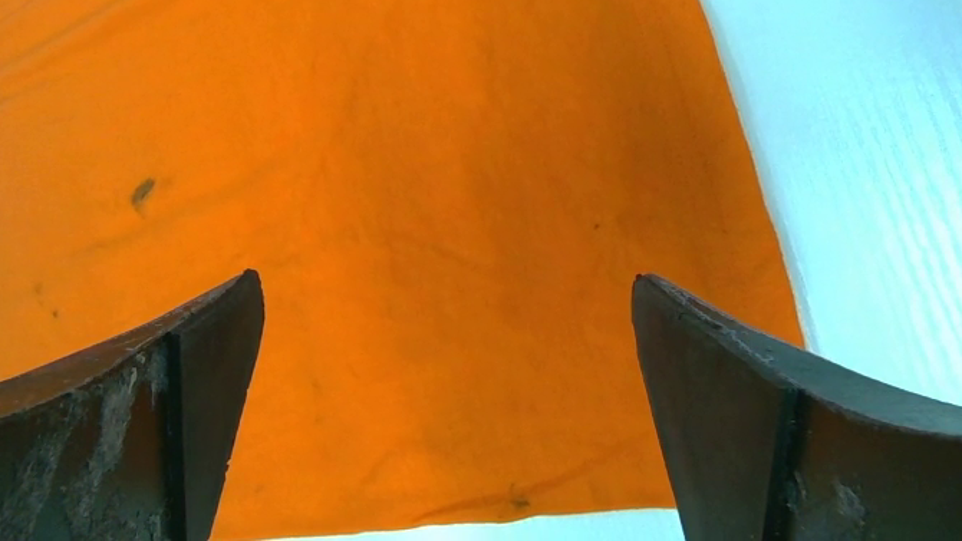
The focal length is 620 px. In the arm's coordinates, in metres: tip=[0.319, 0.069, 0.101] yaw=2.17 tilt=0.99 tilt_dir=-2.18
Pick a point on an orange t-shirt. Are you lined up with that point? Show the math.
Orange t-shirt: pixel (338, 71)
Spot straight below the gripper: (562, 264)
Offset right in the picture ~ -0.099 m
Offset up in the picture ~ 0.080 m
Picture right, in the arm's axes = (cos(yaw), sin(yaw)) = (cos(2.17), sin(2.17)) = (-0.564, 0.826)
Picture up, in the arm's axes = (-sin(yaw), cos(yaw)) = (-0.826, -0.564)
Move = offset right * picture right + offset up * picture up = -0.099 * (-0.564, 0.826) + 0.080 * (-0.826, -0.564) = (-0.010, -0.127) m
Target = tip + move = (0.319, 0.069) + (-0.010, -0.127) = (0.309, -0.058) m
Length of the move = sqrt((-0.010)**2 + (-0.127)**2) = 0.127 m
Lined up (within 0.02 m)? 0.127 >= 0.02, so no
